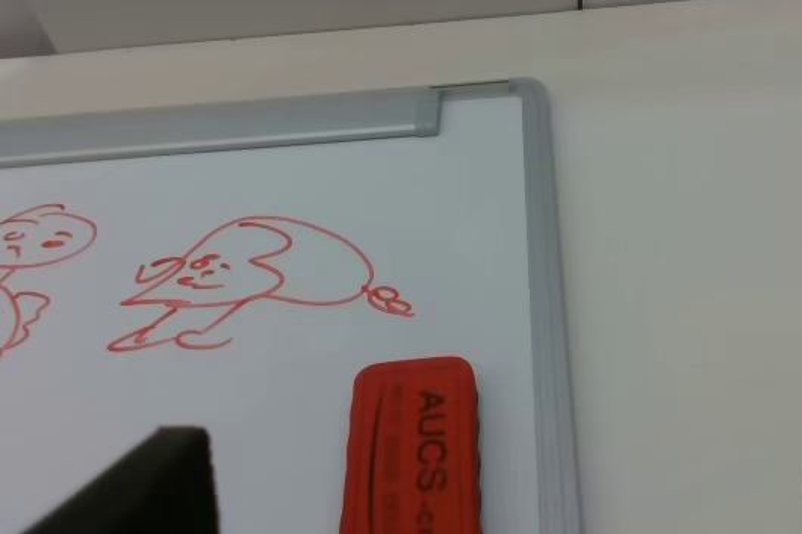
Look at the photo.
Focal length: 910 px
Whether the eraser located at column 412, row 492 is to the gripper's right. no
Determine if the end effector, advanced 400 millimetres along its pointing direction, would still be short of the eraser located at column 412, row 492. no
